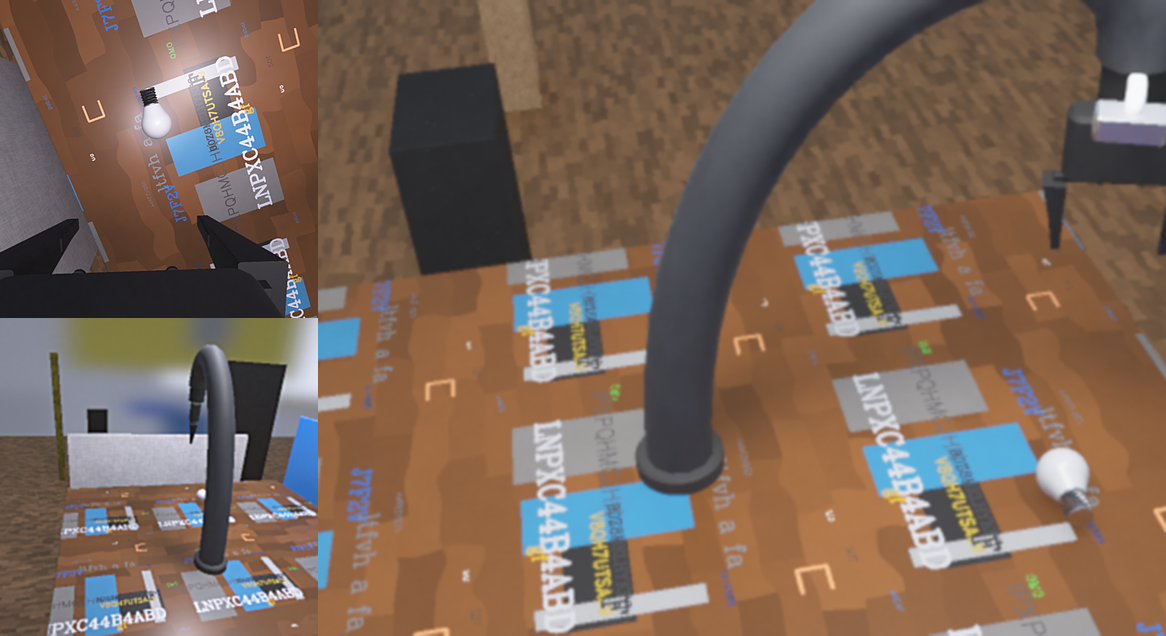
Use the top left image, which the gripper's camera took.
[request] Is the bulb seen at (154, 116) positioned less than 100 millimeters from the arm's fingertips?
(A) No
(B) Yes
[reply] A
